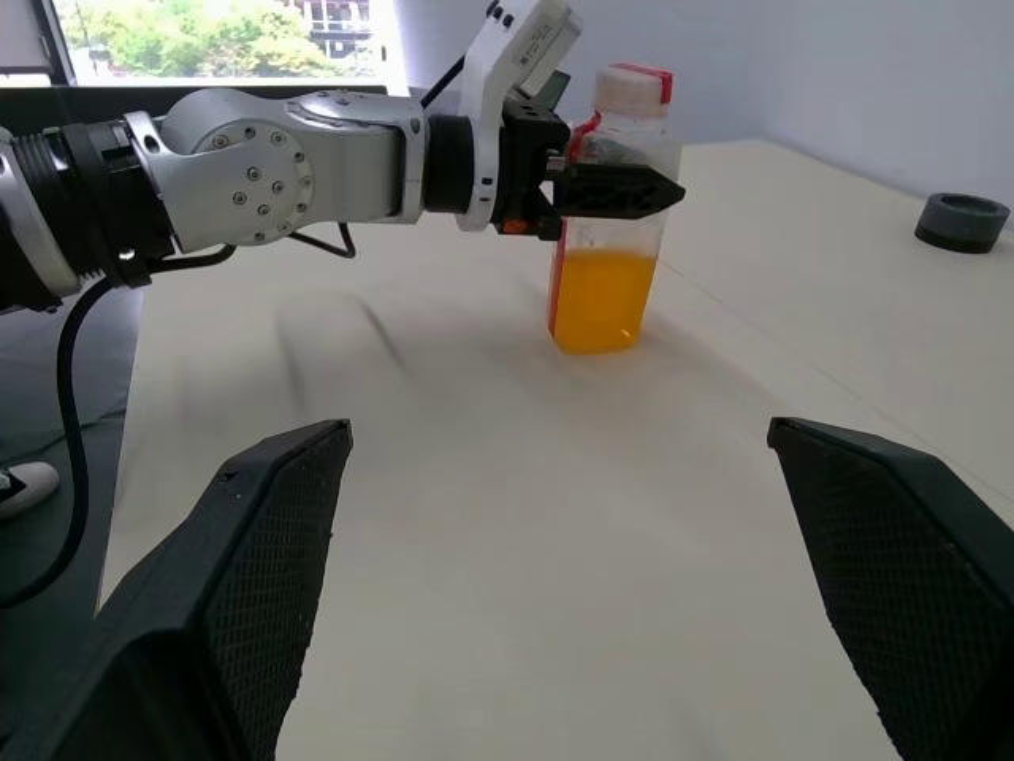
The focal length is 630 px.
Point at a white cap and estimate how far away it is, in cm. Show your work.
Pixel: (628, 87)
Edge pixels: (596, 84), (673, 96)
Size in the image = sqrt((673 - 596)^2 + (96 - 84)^2) = 78 px
True size: about 3.9 cm
Depth = focal length * true size / size in the image = 630 * 3.9 / 78 = 31.5 cm
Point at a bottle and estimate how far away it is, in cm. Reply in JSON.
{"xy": [604, 262], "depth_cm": 36.2}
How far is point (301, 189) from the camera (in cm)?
28.7
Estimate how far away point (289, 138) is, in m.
0.273
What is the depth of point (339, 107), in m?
0.295
